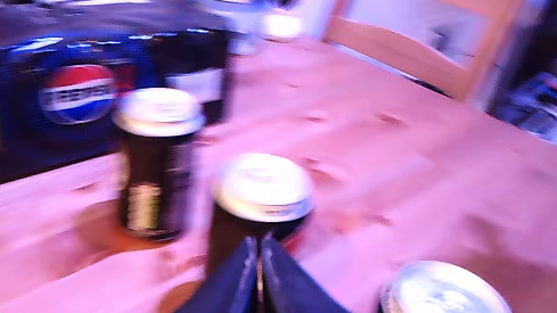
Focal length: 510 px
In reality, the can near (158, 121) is 0.06 m wide.
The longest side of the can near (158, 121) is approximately 0.12 m.
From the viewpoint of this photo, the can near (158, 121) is 0.37 m away.
